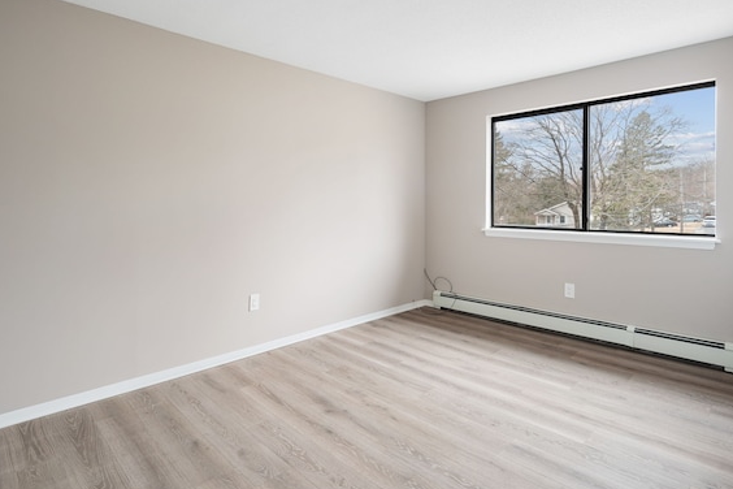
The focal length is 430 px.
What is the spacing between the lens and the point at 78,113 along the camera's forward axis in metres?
2.37

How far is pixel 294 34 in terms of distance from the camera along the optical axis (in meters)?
2.83

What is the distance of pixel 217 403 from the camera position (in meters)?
2.47

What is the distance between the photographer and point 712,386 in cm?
282

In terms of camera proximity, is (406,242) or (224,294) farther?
(406,242)

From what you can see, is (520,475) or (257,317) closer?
(520,475)

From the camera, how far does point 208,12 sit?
8.15ft

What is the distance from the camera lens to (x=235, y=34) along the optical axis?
2.81 meters

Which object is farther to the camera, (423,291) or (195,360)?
(423,291)

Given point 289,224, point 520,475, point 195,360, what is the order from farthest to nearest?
point 289,224 > point 195,360 > point 520,475

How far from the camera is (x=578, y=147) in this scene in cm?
386

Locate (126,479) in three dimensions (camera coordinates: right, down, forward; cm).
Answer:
(-103, 101, 178)

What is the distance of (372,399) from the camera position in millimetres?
2578

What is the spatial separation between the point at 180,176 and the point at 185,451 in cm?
170

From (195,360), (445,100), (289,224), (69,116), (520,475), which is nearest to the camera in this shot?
(520,475)

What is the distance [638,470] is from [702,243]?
1.98 meters

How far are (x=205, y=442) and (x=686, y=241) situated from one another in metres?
3.47

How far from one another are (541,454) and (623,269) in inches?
82.3

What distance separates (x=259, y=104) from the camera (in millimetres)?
3227

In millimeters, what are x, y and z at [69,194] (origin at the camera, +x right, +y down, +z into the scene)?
(-1698, -286, 2358)

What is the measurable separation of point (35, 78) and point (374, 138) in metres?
2.74

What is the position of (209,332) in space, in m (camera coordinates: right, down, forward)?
(-1.13, 0.63, 3.03)

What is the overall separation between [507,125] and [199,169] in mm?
2986
